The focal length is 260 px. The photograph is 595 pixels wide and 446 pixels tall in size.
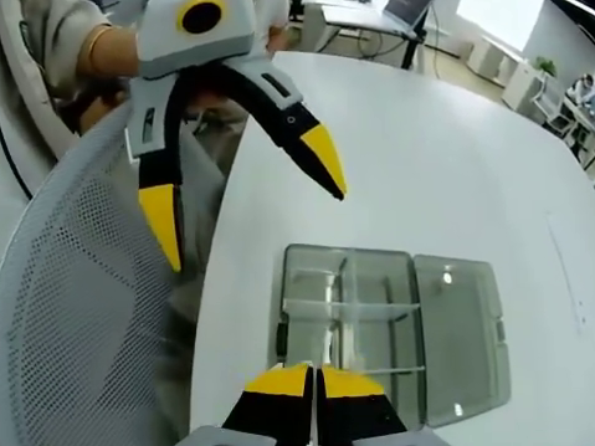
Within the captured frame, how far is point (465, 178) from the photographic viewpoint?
36.3cm

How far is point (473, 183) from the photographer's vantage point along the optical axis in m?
0.360

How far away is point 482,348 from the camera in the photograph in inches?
7.49

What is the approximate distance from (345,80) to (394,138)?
0.731ft

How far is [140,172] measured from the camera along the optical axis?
12.4cm

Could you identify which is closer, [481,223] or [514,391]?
[514,391]

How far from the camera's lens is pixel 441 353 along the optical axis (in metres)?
0.188

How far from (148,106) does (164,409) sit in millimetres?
245

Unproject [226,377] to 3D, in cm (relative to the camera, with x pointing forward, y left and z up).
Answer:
(19.6, 6.5, -13.3)

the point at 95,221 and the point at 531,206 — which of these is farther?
the point at 531,206

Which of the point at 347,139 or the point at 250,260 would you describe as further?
the point at 347,139

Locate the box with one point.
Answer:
(352, 317)

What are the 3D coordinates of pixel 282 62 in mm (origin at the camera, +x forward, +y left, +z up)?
(559, 42, 395)

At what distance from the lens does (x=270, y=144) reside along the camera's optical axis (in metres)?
0.367

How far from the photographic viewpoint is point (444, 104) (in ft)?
1.689

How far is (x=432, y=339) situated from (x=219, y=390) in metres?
0.196

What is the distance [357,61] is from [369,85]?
0.514ft

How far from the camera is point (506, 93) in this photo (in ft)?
8.107
